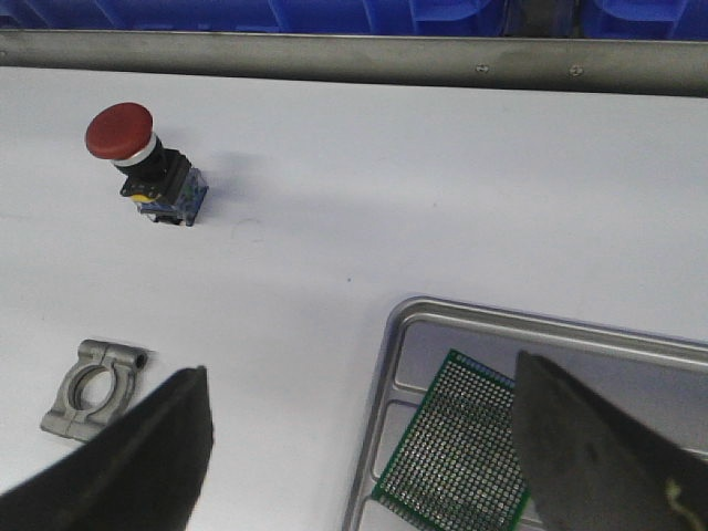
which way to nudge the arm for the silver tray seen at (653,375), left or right right
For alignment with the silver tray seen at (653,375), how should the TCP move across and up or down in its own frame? right: 13.5 centimeters, down: 7.1 centimeters
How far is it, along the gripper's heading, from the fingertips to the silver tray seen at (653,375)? approximately 12.0 centimeters
